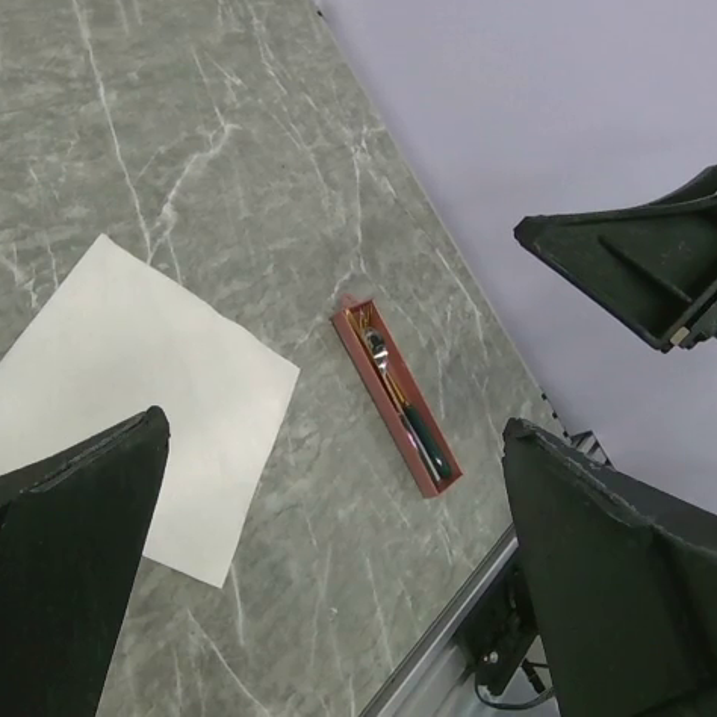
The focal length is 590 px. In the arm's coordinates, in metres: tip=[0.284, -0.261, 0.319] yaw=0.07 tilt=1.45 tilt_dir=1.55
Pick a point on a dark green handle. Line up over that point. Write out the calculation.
Dark green handle: pixel (430, 445)
Going straight down, the gripper lands at: (46, 583)
Error right in the picture ≈ 0.309 m
Error up in the picture ≈ 0.164 m
Picture right, in the arm's axes = (cos(yaw), sin(yaw)) = (cos(0.07), sin(0.07)) = (0.998, 0.070)
Picture up, in the arm's axes = (-sin(yaw), cos(yaw)) = (-0.070, 0.998)
Move = error right × picture right + error up × picture up = 0.309 × (0.998, 0.070) + 0.164 × (-0.070, 0.998) = (0.297, 0.185) m
Target = tip + move = (0.284, -0.261) + (0.297, 0.185) = (0.581, -0.076) m
Length of the move = √(0.297² + 0.185²) = 0.350 m
Lined up to begin with (within 0.02 m)? 0.350 ≥ 0.02, so no
